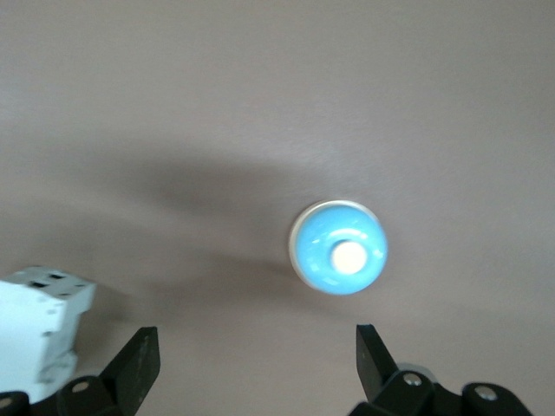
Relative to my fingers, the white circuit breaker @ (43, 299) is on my left.
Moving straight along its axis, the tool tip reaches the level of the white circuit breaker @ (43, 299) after 3.9 cm.
